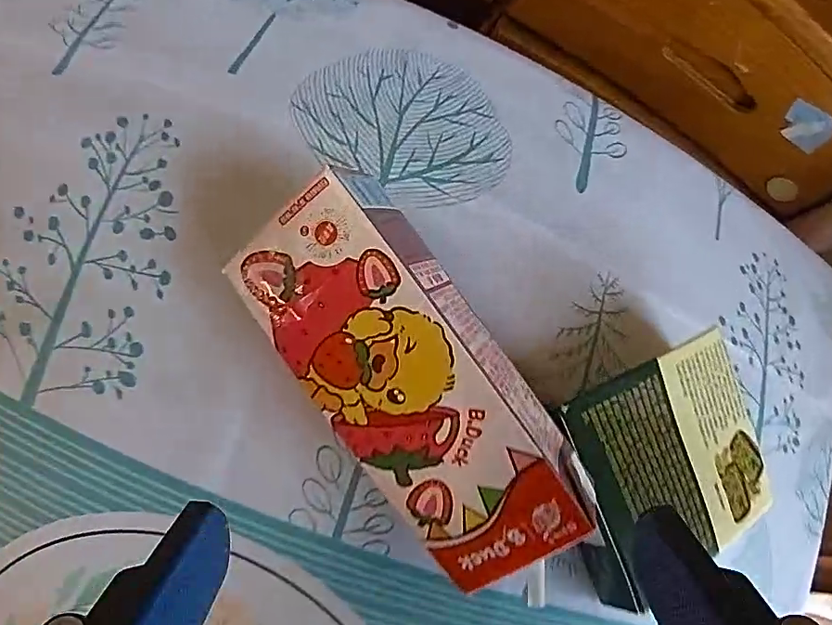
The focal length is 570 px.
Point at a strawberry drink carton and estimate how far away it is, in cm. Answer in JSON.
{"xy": [399, 376], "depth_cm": 15.8}
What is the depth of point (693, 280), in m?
0.249
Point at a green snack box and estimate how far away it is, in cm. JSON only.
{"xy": [672, 446], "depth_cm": 19.5}
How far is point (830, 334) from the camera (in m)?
0.276
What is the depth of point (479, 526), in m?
0.157
